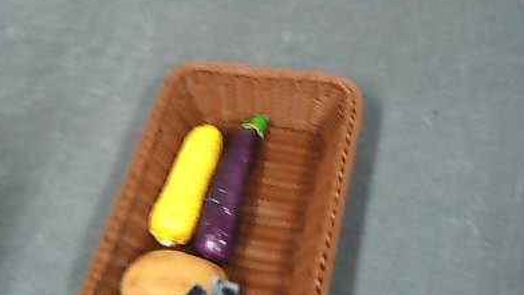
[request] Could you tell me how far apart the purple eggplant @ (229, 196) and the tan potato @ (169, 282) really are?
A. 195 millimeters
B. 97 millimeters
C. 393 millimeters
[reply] B
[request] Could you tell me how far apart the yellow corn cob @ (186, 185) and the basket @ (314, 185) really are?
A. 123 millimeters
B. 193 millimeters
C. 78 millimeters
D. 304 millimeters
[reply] A
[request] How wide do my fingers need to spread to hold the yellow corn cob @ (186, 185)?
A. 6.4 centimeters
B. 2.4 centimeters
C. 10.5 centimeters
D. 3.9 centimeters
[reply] D
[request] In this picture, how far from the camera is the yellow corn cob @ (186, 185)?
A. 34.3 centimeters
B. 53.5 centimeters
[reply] B
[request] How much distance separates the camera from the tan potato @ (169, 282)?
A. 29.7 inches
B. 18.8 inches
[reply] B
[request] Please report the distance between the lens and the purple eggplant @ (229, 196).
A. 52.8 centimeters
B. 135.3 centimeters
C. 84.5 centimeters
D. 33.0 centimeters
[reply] A
